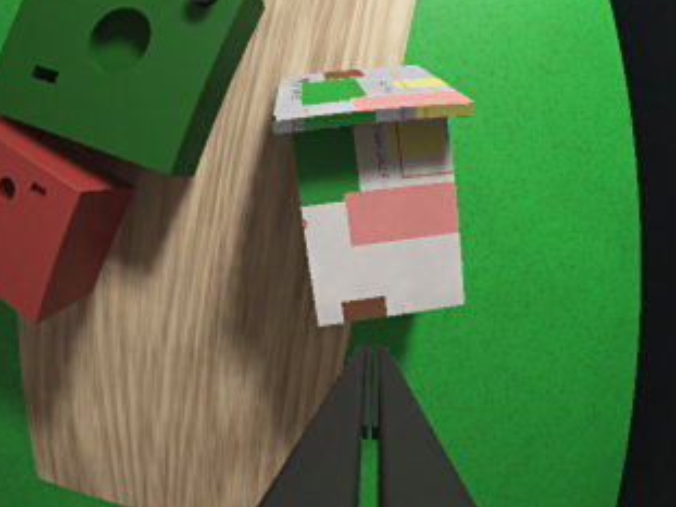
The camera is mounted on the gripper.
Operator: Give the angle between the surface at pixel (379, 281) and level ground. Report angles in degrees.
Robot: 0 degrees
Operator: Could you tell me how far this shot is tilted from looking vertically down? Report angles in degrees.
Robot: 10 degrees
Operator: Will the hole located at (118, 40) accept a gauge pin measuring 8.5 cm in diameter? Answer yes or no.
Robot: No
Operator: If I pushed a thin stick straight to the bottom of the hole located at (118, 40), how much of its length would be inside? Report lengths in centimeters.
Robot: 1.4 cm
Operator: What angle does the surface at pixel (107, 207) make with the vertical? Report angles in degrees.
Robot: 0 degrees
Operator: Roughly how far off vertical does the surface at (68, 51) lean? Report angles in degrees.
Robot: 90 degrees
